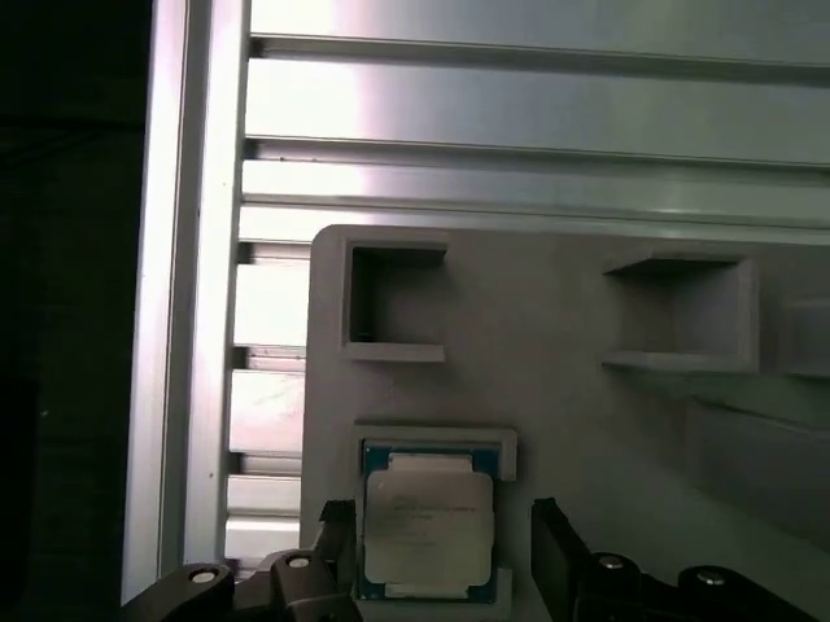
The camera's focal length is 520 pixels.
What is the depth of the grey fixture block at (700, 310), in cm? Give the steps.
True size ≈ 4.6 cm
Edge pixels: (621, 310), (758, 310)
Apparent size = 758 − 621 = 137 px
Distance from the camera = focal length × true size / apparent size = 520 × 4.6 / 137 = 17.5 cm
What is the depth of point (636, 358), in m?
0.167
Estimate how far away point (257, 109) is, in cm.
19.6
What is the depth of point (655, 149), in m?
0.198
